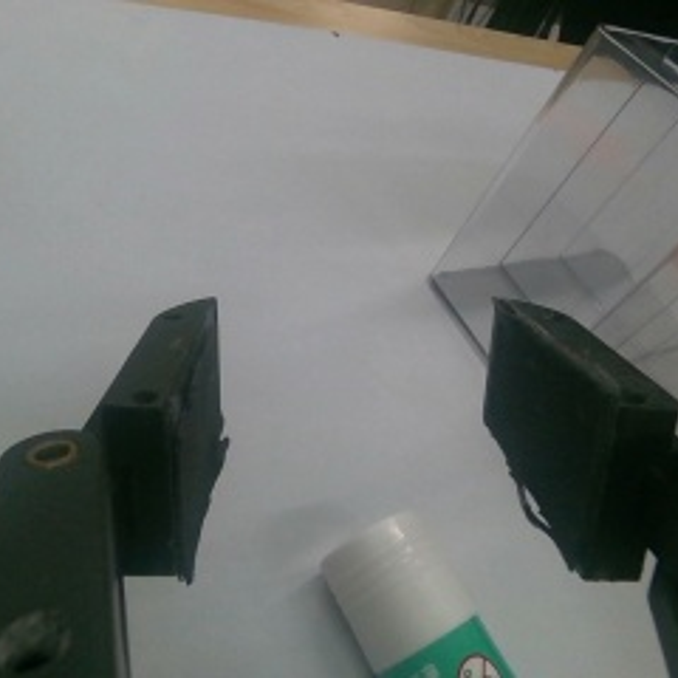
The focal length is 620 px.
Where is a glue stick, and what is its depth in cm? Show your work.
Location: (396, 586)
Edge pixels: (359, 646), (460, 590)
Span in the image = sqrt((460 - 359)^2 + (646 - 590)^2) = 115 px
True span ≈ 2.5 cm
Depth = focal length * true span / span in the image = 620 * 2.5 / 115 = 13.5 cm
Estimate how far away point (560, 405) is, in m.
0.074
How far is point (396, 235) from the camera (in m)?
0.253
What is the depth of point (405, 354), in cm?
21.0
